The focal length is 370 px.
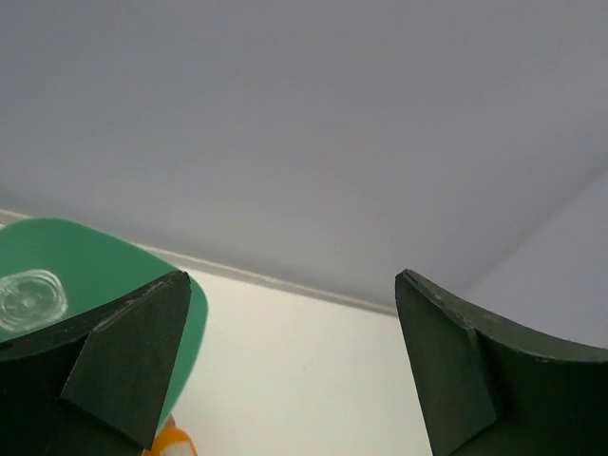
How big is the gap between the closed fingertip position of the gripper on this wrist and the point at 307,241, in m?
0.676

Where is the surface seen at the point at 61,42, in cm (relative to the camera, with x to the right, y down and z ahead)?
(-33.3, -25.9, 49.8)

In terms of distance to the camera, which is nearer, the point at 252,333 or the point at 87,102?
the point at 87,102

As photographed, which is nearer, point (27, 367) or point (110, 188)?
point (27, 367)

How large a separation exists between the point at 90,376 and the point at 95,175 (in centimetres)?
65.8

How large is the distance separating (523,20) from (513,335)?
26.15 inches

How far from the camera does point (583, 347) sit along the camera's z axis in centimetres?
7.1

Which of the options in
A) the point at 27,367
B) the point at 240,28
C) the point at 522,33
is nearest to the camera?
the point at 27,367

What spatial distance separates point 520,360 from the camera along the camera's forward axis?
0.206 feet

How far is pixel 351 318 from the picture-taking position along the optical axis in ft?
3.037

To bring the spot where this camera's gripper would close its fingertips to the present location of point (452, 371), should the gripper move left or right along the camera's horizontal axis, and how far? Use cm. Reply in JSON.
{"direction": "right", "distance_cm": 4.2}

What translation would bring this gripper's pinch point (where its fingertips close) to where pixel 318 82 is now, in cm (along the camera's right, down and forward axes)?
(2.5, -25.4, 43.3)

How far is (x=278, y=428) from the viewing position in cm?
61.3

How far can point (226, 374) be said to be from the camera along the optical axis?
63.3 centimetres

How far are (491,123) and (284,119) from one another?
0.386m

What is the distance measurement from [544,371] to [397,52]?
1.963 ft

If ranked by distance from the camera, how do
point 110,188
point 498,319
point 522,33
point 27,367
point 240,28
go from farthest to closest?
point 110,188 > point 522,33 > point 240,28 > point 498,319 > point 27,367

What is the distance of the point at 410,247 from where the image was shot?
89.1cm

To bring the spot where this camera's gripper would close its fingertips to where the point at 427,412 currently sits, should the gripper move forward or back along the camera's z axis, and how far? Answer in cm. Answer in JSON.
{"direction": "back", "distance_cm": 3.8}

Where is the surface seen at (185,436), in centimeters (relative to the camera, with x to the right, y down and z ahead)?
(-15.7, 26.3, 47.7)

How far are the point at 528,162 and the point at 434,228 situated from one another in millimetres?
233

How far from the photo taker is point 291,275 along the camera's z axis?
89.3 centimetres

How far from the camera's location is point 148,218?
0.718m

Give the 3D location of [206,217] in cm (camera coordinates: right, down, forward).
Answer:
(-19.9, -3.2, 73.8)

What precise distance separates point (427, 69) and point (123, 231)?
0.627 m

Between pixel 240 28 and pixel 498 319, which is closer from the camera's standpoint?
pixel 498 319

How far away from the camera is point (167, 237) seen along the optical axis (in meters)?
0.758
